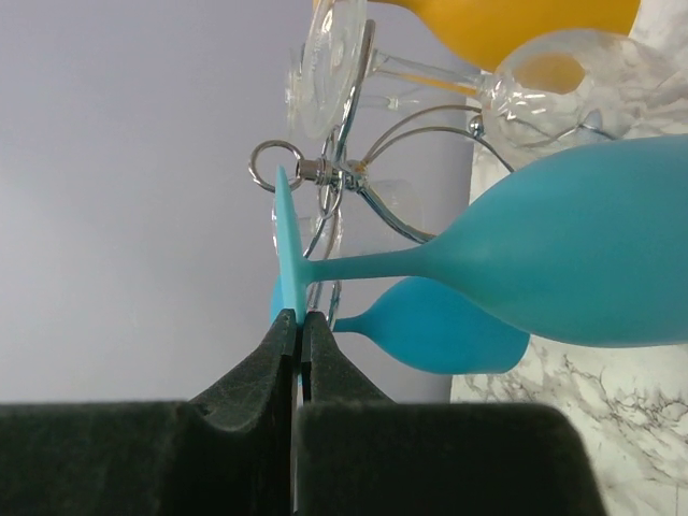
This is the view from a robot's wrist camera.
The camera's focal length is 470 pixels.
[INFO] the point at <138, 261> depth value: 68.0 cm.
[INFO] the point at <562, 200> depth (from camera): 15.6 cm.
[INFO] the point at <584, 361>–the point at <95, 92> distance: 71.5 cm.
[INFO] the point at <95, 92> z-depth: 64.4 cm.
